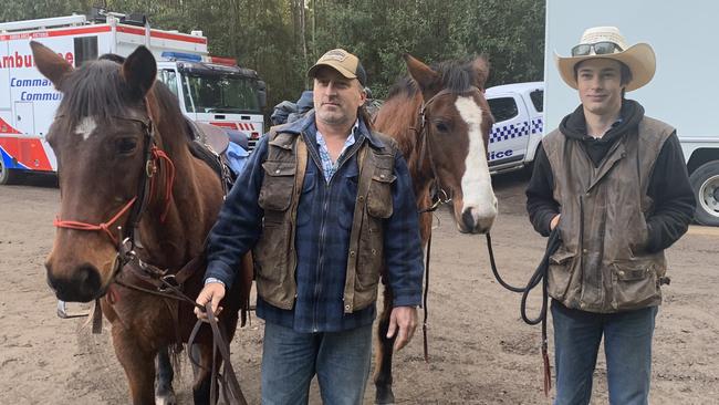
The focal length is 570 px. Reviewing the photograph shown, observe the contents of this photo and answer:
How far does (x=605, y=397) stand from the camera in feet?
12.4

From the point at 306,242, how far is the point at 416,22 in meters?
15.0

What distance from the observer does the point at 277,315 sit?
2.28 m

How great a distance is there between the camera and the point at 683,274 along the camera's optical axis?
643 cm

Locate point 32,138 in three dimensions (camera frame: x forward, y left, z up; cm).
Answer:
(1364, 777, 151)

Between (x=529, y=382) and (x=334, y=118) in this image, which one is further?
(x=529, y=382)

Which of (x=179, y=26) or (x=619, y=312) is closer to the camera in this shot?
(x=619, y=312)

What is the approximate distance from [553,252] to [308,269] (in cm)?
108

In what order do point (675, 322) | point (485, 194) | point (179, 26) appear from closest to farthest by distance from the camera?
point (485, 194) < point (675, 322) < point (179, 26)

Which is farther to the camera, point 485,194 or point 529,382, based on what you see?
point 529,382

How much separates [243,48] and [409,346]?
17.5m

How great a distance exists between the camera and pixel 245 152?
4.29 m

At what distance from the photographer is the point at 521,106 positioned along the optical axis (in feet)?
38.4

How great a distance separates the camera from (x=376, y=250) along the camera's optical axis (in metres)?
2.25

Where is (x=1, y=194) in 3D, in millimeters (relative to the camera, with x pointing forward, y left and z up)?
(13070, 8151, 189)

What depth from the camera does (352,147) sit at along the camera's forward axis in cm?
225

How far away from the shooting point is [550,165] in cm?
254

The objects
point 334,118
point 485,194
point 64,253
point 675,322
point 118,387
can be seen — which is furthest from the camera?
point 675,322

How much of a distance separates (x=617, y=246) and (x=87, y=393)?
11.3 feet

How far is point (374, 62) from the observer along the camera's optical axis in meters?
17.3

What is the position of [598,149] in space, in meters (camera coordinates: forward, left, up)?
(2.37, -0.99, 0.22)

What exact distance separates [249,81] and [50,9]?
42.2 feet

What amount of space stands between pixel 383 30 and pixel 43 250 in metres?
11.8
